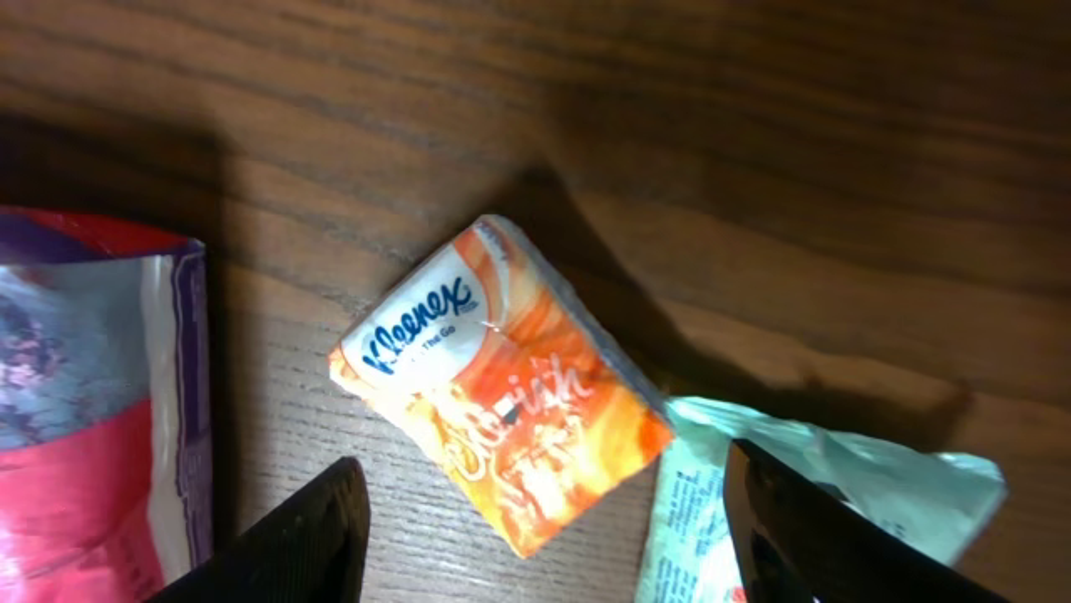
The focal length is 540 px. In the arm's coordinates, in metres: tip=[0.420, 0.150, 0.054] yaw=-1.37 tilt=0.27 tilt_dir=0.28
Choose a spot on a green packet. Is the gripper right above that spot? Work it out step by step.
Green packet: pixel (927, 494)
Spot straight below the gripper: (533, 428)
Error right in the image ≈ 0.093 m
Error up in the image ≈ -0.017 m
Image right, in the arm's axes = (cos(yaw), sin(yaw)) = (cos(-1.37), sin(-1.37)) = (0.199, -0.980)
Image up, in the arm's axes = (-sin(yaw), cos(yaw)) = (0.980, 0.199)
Move = error right × image right + error up × image up = 0.093 × (0.199, -0.980) + (-0.017) × (0.980, 0.199) = (0.002, -0.095) m
New position = tip + move = (0.420, 0.150) + (0.002, -0.095) = (0.422, 0.055) m
Distance to move = √(0.002² + (-0.095)²) = 0.095 m
Lined up (within 0.02 m)? 0.095 ≥ 0.02, so no
